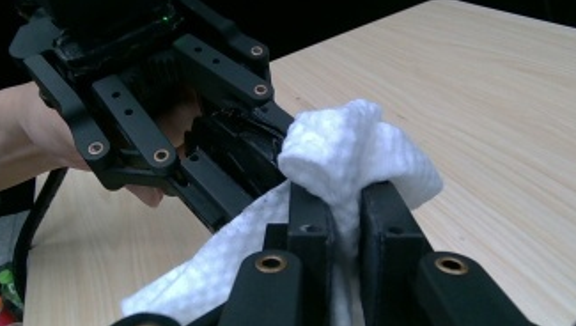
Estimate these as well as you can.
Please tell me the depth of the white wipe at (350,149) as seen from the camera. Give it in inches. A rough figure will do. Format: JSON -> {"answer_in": 3}
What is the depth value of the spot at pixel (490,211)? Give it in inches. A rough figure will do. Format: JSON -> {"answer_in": 10}
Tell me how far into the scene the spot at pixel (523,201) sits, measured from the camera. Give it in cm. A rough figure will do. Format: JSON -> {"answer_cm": 26}
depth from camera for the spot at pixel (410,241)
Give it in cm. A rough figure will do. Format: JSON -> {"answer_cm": 7}
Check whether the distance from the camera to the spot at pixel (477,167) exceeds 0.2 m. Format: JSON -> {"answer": true}
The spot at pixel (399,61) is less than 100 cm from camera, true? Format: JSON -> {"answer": true}
